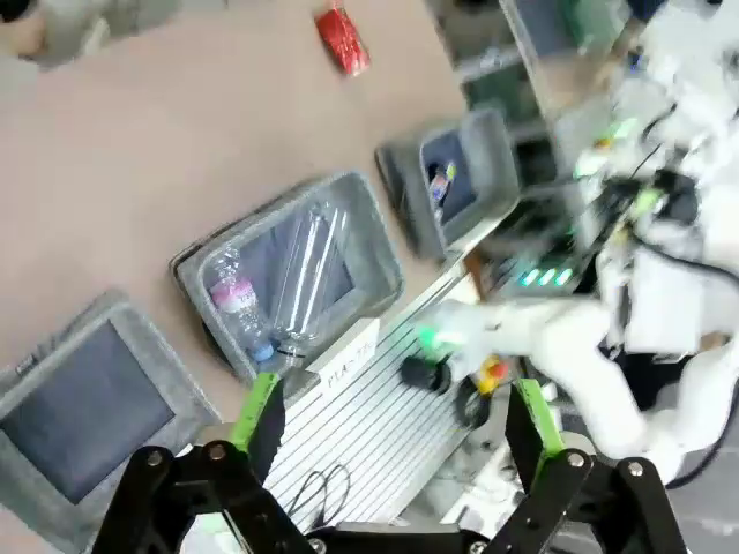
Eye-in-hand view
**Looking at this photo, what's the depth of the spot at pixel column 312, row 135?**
638 millimetres

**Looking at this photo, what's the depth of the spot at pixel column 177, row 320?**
513 millimetres

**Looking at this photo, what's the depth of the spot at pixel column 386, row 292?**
673 millimetres

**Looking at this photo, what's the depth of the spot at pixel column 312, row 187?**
525 millimetres

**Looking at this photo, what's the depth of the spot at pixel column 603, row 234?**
1906 millimetres

